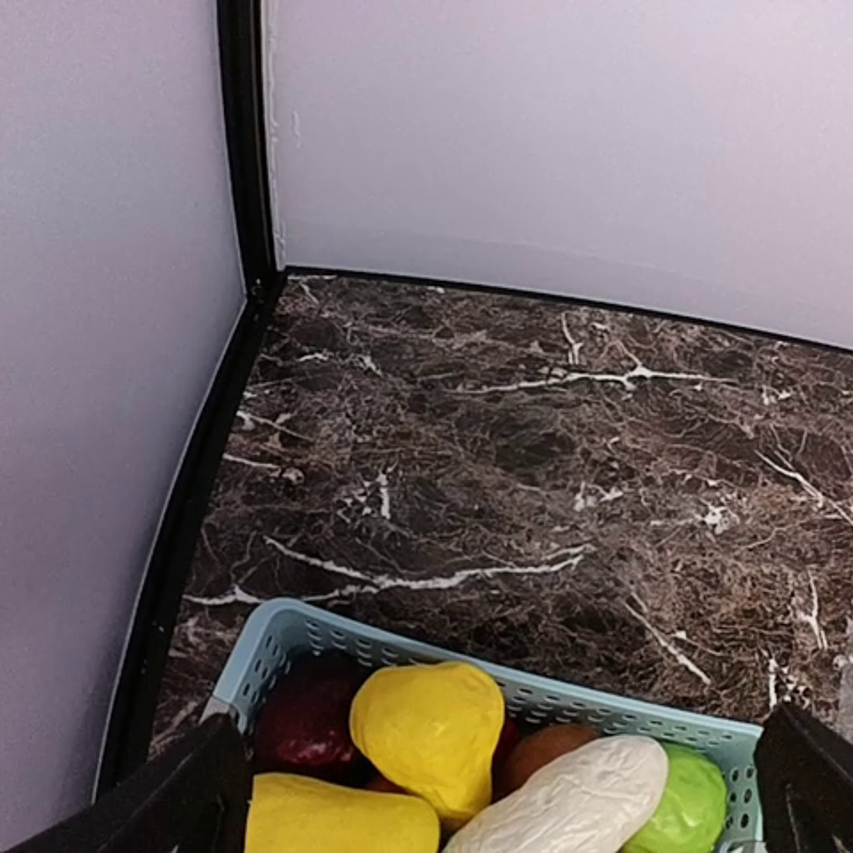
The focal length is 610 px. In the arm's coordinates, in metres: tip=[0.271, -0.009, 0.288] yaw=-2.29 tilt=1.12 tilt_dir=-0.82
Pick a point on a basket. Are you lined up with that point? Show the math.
Basket: pixel (286, 629)
Going straight down, the gripper lands at: (429, 813)
Error right in the picture: about -0.077 m
Error up in the picture: about 0.094 m
Picture right, in the arm's axes = (cos(yaw), sin(yaw)) = (cos(-2.29), sin(-2.29)) = (-0.659, -0.752)
Picture up, in the arm's axes = (-sin(yaw), cos(yaw)) = (0.752, -0.659)
Move = error right * picture right + error up * picture up = -0.077 * (-0.659, -0.752) + 0.094 * (0.752, -0.659) = (0.121, -0.004) m
Goal = tip + move = (0.271, -0.009) + (0.121, -0.004) = (0.392, -0.013) m
Distance to move = sqrt(0.121^2 + (-0.004)^2) = 0.121 m
Lined up (within 0.02 m)? 0.121 >= 0.02, so no
